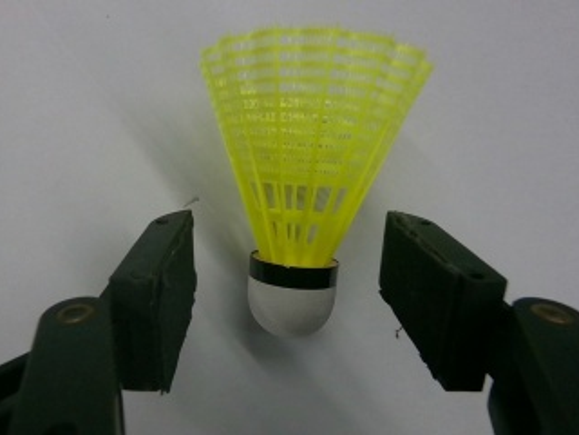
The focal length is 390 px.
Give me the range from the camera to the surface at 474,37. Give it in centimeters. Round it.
The surface at 474,37 sits about 18 centimeters away.
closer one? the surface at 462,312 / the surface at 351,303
The surface at 462,312 is closer to the camera.
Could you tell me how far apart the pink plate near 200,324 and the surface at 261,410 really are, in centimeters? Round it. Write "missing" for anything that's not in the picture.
missing
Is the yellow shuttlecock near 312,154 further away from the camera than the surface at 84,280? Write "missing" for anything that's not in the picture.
no
